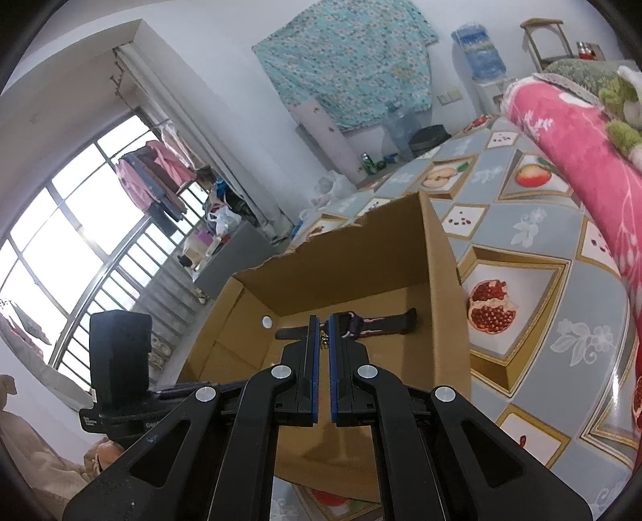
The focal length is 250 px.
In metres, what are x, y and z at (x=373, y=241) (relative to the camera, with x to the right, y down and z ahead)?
(0.045, -0.022, 0.246)

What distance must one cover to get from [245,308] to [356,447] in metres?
0.253

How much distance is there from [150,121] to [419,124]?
3.040 metres

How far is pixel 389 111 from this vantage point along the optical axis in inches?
59.41

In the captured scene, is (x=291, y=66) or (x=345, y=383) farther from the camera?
(x=291, y=66)

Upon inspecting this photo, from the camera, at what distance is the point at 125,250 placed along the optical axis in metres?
1.799

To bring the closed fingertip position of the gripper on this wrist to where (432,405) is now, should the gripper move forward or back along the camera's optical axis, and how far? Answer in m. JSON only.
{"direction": "back", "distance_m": 0.068}

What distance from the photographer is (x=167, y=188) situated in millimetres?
1695

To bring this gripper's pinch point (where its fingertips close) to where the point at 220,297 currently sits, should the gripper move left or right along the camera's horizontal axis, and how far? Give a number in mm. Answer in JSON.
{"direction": "left", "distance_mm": 154}

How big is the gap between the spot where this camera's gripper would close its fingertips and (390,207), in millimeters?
134

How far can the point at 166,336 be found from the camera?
6.535 ft

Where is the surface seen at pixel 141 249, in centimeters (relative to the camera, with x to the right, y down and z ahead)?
(-185.5, -13.8, 192.6)

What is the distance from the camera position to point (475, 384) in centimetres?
15.8

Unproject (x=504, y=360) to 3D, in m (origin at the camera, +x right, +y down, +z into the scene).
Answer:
(0.144, 0.080, 0.152)

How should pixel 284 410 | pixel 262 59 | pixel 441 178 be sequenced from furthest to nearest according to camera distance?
1. pixel 262 59
2. pixel 441 178
3. pixel 284 410

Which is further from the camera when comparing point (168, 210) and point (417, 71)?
point (168, 210)

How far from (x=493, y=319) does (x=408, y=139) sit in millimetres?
1665

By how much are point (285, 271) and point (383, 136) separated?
1.779 metres

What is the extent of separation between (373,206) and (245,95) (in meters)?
1.650

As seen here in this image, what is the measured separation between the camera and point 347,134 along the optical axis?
1796 millimetres

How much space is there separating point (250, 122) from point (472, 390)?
1852 millimetres

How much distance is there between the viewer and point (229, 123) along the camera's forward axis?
4.658 ft

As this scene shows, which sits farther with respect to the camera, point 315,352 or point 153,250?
point 153,250

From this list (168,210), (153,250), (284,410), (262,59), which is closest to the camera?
(284,410)

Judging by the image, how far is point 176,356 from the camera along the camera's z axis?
1867mm

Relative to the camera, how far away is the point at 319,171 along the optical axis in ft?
6.364

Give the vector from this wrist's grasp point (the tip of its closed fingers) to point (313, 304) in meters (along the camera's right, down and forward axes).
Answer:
(-0.023, 0.023, 0.224)
